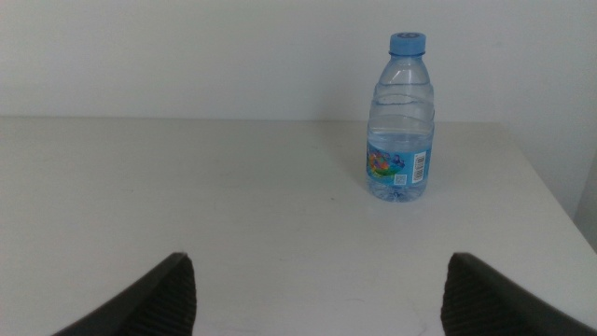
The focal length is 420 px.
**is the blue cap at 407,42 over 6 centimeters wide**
no

